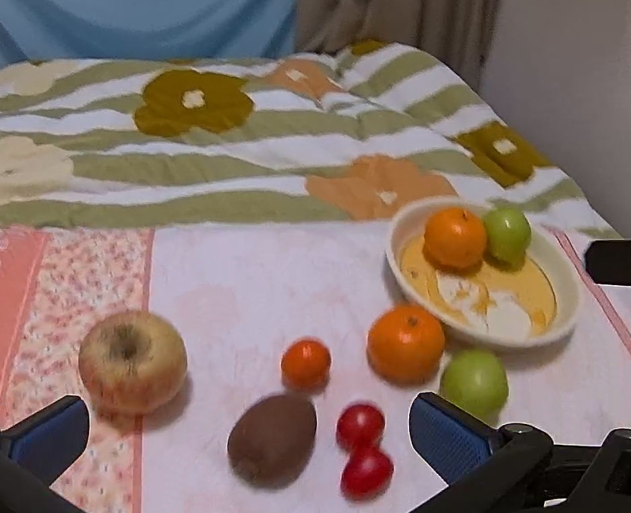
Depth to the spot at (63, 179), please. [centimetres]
Approximately 82.0 centimetres.
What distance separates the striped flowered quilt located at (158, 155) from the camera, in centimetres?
Approximately 90.3 centimetres.
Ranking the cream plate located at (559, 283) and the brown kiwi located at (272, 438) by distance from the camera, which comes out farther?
The cream plate.
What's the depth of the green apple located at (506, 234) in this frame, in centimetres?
Approximately 46.8 centimetres.
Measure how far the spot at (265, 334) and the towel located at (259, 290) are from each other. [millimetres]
Approximately 49 millimetres.
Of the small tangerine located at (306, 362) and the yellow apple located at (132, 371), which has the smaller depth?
The yellow apple.
